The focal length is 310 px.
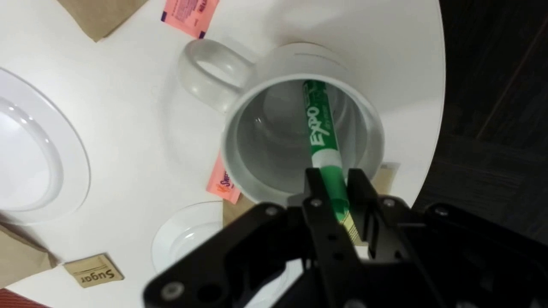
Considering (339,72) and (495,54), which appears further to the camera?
(495,54)

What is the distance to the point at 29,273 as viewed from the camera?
1.290 ft

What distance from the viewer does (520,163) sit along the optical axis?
1.12m

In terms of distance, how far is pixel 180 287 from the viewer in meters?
0.08

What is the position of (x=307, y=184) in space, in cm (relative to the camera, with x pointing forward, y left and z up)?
(15.1, -1.5, -1.4)

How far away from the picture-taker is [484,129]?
1067 mm

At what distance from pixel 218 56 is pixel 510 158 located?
1254mm

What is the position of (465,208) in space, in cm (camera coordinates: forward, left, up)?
(124.1, -74.5, -21.1)

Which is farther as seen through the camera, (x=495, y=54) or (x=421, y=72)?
(x=495, y=54)

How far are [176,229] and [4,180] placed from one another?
175 mm

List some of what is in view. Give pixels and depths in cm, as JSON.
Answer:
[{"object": "marker", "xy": [324, 137], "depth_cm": 18.7}, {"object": "light-green cap", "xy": [335, 182], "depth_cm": 16.3}]

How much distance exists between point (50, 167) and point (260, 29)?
0.804 feet

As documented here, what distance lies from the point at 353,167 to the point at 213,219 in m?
0.20

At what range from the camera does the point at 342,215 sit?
0.16m

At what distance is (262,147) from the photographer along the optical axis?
0.23m

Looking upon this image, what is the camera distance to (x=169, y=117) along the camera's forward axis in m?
0.29

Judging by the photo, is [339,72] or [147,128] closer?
[339,72]

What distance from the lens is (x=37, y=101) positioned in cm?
28.0
